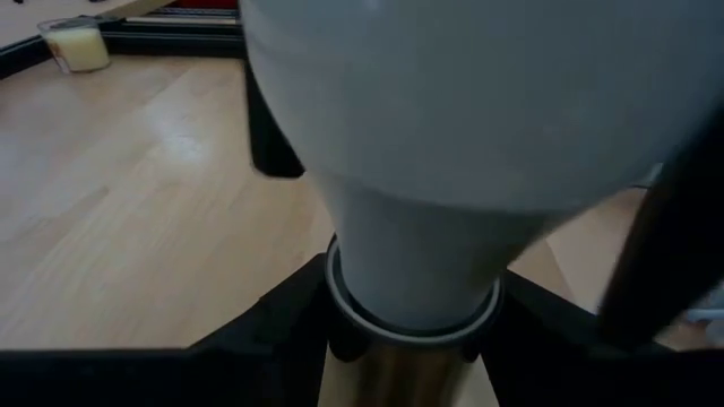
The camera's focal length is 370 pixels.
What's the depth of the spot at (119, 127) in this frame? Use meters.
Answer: 0.286 meters.
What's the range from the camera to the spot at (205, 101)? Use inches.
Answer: 12.9 inches.
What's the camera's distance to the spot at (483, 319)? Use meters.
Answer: 0.076 meters.
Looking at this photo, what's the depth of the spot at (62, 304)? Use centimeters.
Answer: 16.0 centimeters.
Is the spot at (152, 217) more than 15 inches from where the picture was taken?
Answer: No.
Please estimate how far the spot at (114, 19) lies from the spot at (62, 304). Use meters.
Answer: 0.429 meters.
